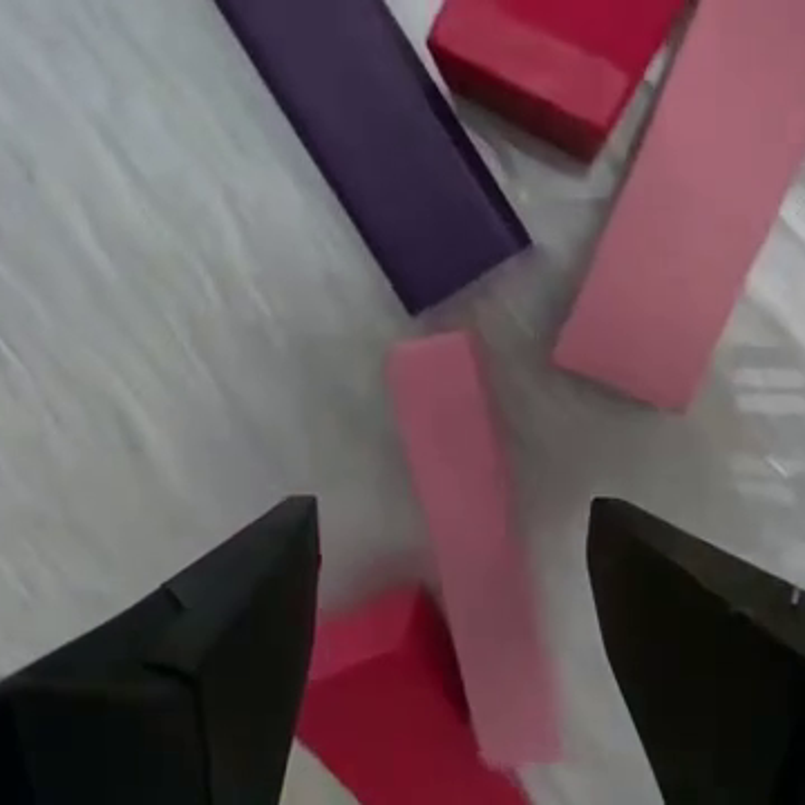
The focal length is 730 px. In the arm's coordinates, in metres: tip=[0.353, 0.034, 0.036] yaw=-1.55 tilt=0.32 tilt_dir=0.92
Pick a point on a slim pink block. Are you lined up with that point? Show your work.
Slim pink block: pixel (459, 526)
Where the gripper would land: (474, 500)
Gap right in the image ≈ -0.002 m
Gap up in the image ≈ -0.005 m
Image right, in the arm's axes = (cos(yaw), sin(yaw)) = (cos(-1.55), sin(-1.55)) = (0.021, -1.000)
Image up, in the arm's axes = (-sin(yaw), cos(yaw)) = (1.000, 0.021)
Move = gap right × image right + gap up × image up = -0.002 × (0.021, -1.000) + (-0.005) × (1.000, 0.021) = (-0.005, 0.002) m
Goal = tip + move = (0.353, 0.034) + (-0.005, 0.002) = (0.348, 0.036) m
Length of the move = √((-0.005)² + 0.002²) = 0.005 m
Lined up (within 0.02 m)? 0.005 < 0.02, so yes
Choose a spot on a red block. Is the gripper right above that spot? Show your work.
Red block: pixel (383, 705)
Where the gripper would land: (474, 500)
Gap right in the image ≈ -0.017 m
Gap up in the image ≈ -0.043 m
Image right, in the arm's axes = (cos(yaw), sin(yaw)) = (cos(-1.55), sin(-1.55)) = (0.021, -1.000)
Image up, in the arm's axes = (-sin(yaw), cos(yaw)) = (1.000, 0.021)
Move = gap right × image right + gap up × image up = -0.017 × (0.021, -1.000) + (-0.043) × (1.000, 0.021) = (-0.043, 0.016) m
Goal = tip + move = (0.353, 0.034) + (-0.043, 0.016) = (0.310, 0.050) m
Length of the move = √((-0.043)² + 0.016²) = 0.046 m
Lined up (within 0.02 m)? 0.046 ≥ 0.02, so no
